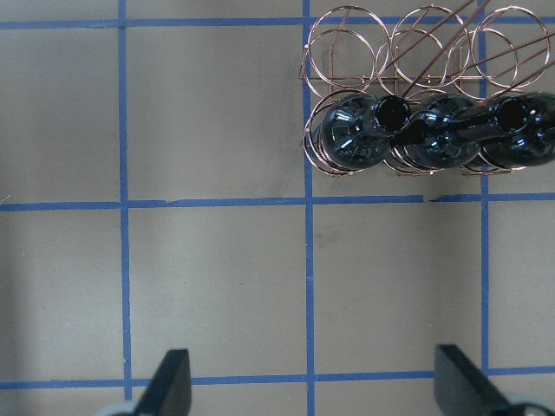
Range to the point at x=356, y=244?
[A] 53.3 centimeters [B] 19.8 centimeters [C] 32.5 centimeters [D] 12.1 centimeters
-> [A] 53.3 centimeters
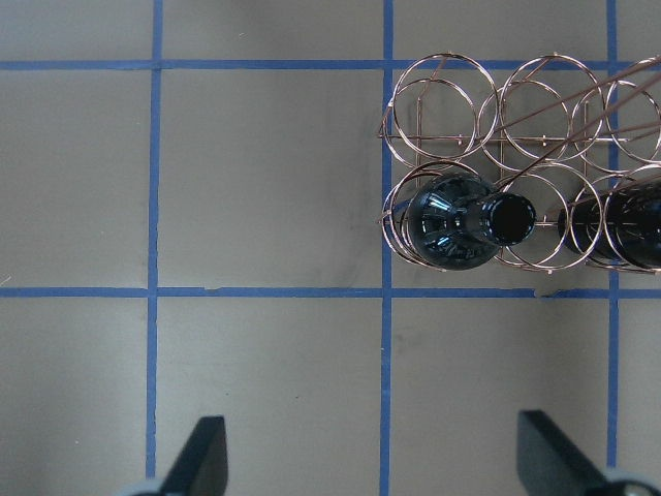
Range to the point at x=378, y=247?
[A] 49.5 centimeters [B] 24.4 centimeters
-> [A] 49.5 centimeters
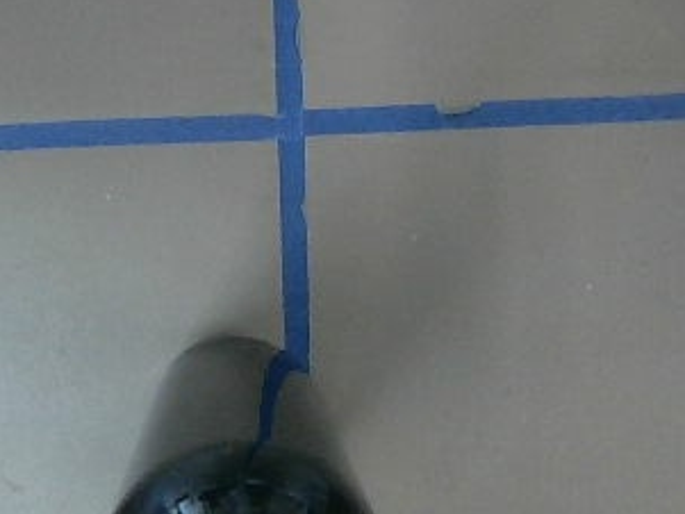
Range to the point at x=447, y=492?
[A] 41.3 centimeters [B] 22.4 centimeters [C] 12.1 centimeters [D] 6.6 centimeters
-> [A] 41.3 centimeters
